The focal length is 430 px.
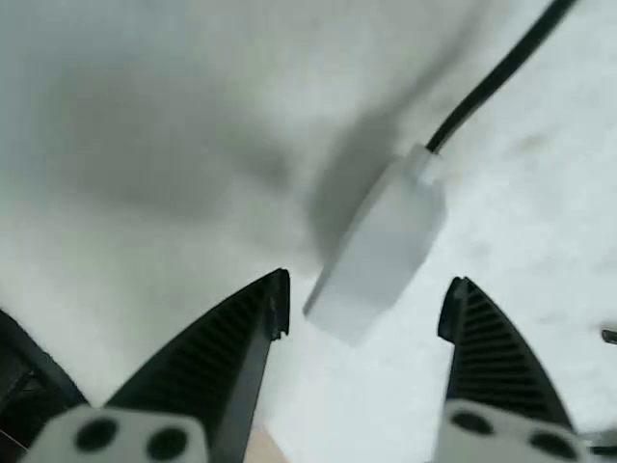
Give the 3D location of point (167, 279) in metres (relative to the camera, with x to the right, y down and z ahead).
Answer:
(-0.054, 0.017, 0.156)

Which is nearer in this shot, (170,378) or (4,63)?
(170,378)

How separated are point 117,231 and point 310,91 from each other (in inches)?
3.20

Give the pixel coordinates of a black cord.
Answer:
[502,71]

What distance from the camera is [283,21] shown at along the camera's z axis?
114mm

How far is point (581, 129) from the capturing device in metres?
0.123

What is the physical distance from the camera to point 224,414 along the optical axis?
0.264ft

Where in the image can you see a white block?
(380,246)

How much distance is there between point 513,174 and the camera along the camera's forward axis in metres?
0.130

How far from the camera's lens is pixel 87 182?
0.457 ft

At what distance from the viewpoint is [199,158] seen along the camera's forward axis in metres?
0.133

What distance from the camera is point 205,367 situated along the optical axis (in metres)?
0.090

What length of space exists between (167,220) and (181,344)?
0.198 feet

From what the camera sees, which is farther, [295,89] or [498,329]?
[295,89]

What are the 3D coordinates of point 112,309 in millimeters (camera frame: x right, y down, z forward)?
(-78, 29, 164)

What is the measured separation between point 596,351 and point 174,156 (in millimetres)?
164

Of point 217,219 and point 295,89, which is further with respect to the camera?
point 217,219

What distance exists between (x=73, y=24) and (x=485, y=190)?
12.5 cm

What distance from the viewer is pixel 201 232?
0.146m
